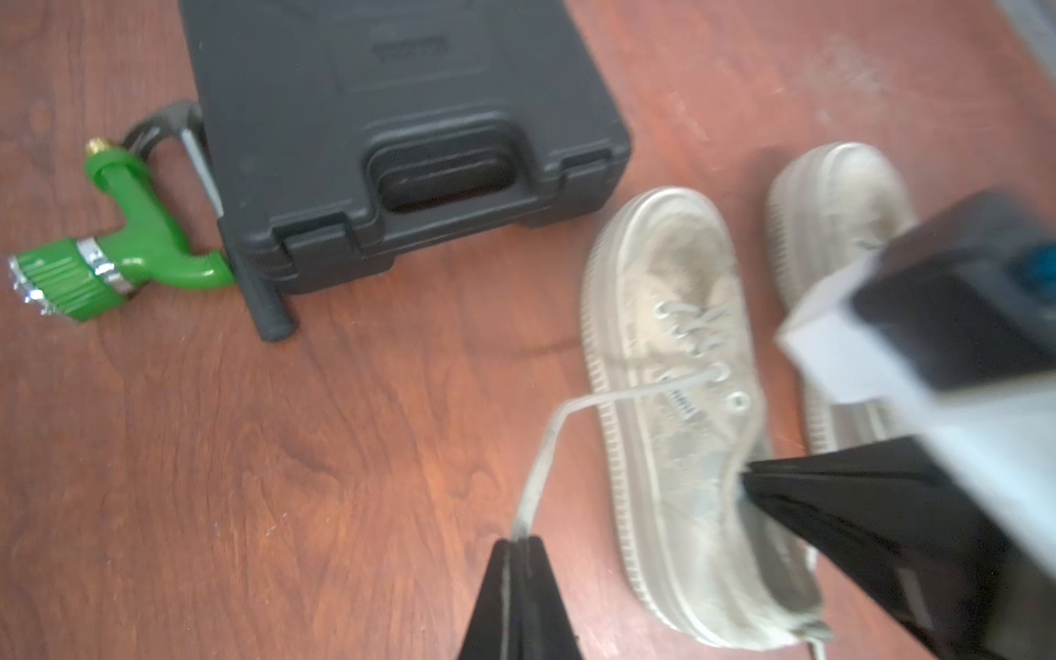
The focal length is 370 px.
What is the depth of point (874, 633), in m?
0.234
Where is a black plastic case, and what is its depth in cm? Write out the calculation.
Pixel: (405, 125)
Opposite edges: (209, 152), (601, 79)
Span in pixels = √((601 − 209)² + (152 − 79)²) = 399 px
Real span ≈ 22.2 cm
Depth = focal length × real span ÷ span in pixels = 370 × 22.2 ÷ 399 = 20.6 cm
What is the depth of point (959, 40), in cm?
42.0
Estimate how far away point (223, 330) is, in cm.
22.9
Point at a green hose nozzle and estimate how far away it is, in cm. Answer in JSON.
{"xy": [82, 282], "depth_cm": 19.2}
